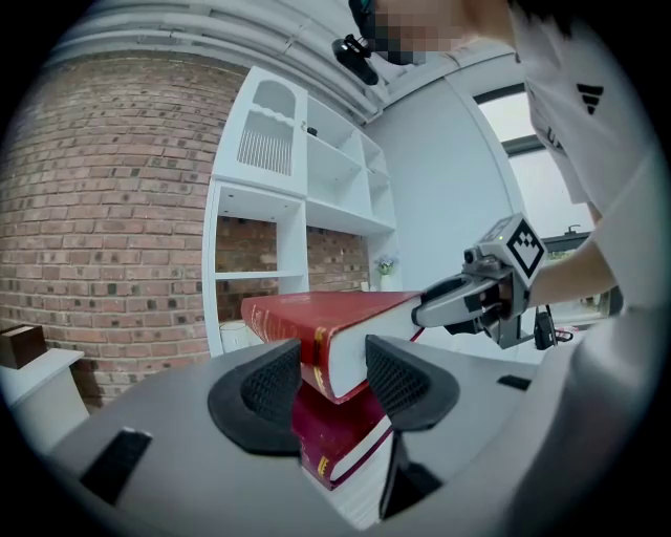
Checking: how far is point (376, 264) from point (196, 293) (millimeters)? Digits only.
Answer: 1025
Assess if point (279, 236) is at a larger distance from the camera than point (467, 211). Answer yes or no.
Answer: no
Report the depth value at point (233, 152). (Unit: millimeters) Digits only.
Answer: 348
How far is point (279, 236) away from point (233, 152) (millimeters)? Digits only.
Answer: 361
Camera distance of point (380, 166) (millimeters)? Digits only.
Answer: 1026
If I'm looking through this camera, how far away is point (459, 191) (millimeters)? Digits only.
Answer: 836
